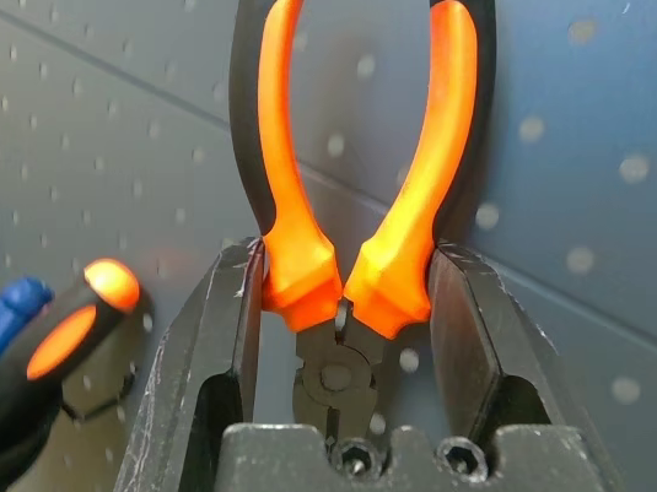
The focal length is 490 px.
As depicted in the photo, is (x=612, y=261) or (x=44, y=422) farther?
(x=44, y=422)

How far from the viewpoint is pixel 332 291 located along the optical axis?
141 mm

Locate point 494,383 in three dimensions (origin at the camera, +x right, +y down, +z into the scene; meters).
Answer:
(0.031, 0.026, 0.095)

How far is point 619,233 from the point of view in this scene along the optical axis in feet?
0.39

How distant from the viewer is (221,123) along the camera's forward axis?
0.575 feet

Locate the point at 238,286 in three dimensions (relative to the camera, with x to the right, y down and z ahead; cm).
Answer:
(-2.1, 1.0, 11.4)

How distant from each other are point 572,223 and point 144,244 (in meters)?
0.16

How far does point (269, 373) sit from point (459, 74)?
0.12m

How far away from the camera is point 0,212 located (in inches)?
9.82

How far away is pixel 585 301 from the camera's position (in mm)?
125

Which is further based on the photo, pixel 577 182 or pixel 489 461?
pixel 577 182

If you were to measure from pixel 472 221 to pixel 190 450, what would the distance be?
9.3 cm

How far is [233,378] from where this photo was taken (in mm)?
91

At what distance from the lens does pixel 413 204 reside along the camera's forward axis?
5.20 inches

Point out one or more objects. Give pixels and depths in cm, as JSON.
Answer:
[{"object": "orange-and-black-handled pliers", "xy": [399, 258], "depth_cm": 13.4}]

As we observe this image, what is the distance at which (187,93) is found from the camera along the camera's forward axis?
18.1 cm

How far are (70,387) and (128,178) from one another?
0.11 meters

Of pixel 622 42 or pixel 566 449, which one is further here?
pixel 622 42
